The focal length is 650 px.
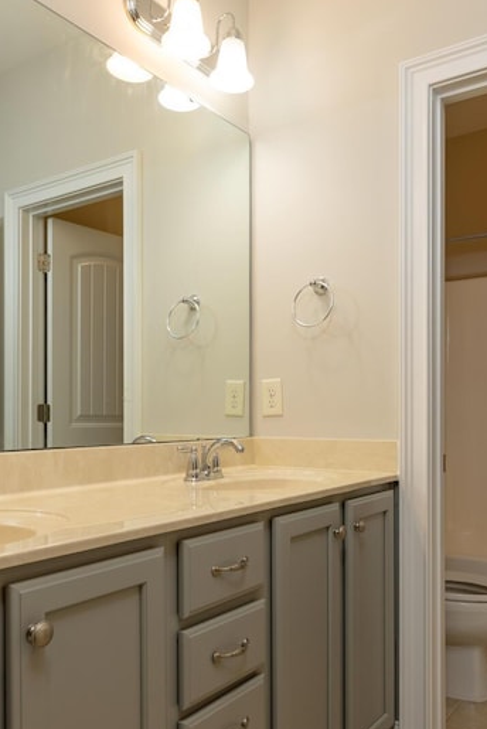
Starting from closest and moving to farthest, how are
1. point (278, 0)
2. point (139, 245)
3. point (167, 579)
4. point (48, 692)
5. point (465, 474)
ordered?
1. point (48, 692)
2. point (167, 579)
3. point (139, 245)
4. point (278, 0)
5. point (465, 474)

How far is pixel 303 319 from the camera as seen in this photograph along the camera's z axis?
2078mm

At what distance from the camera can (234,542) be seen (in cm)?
121

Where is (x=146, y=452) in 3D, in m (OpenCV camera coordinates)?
(-0.27, 0.25, 1.82)

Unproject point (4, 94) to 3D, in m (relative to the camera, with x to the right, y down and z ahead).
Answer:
(-0.54, -0.61, 1.53)

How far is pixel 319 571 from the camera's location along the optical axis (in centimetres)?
147

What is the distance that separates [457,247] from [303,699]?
2.45m

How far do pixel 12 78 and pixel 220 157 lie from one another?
2.53 feet

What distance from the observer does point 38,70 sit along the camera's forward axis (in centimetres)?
161

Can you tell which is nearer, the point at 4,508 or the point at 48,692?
the point at 48,692

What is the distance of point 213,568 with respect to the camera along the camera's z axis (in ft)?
3.80

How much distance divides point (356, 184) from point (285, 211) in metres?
0.27

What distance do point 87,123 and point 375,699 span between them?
1.70 meters

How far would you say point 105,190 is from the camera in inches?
70.4

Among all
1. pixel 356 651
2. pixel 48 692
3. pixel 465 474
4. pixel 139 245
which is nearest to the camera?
pixel 48 692

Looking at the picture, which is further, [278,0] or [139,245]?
[278,0]

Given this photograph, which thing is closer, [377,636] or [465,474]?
[377,636]

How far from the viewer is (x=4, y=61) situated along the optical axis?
1.54m

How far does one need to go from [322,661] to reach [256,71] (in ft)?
6.18

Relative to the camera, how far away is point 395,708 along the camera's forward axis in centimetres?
178

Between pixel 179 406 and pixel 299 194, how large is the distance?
0.79 metres

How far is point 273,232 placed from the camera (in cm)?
218

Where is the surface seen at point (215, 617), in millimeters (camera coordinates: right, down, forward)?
(-50, 469, 1175)
